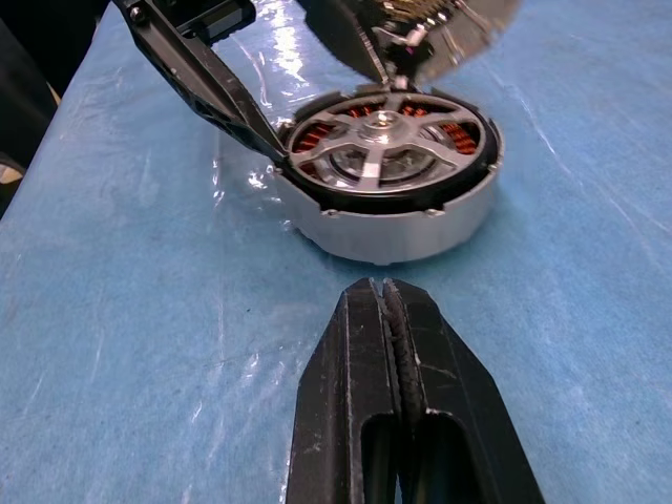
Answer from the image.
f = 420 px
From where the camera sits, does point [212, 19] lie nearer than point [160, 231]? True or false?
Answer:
True
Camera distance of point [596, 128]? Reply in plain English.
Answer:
Roughly 20.7 centimeters from the viewpoint.
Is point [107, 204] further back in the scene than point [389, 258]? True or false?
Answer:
True
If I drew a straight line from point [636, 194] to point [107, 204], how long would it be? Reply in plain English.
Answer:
About 25.8 centimeters.
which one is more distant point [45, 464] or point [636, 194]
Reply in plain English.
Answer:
Looks like point [636, 194].
